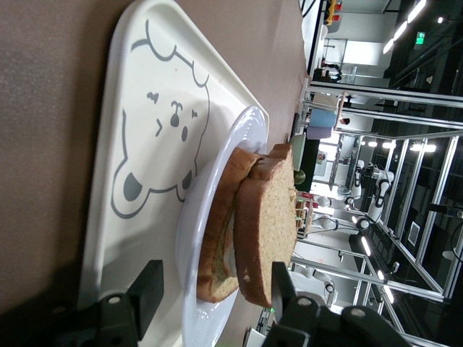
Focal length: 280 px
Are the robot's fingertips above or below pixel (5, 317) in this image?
above
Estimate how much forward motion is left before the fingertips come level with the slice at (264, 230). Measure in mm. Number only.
38
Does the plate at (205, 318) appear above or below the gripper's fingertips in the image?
below
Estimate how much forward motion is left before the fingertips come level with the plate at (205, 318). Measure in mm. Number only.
72
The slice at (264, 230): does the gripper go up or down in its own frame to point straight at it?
up
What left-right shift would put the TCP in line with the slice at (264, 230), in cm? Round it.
3 to the right
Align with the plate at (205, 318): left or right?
left
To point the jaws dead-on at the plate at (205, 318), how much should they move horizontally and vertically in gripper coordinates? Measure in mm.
15 to the left, 67 down
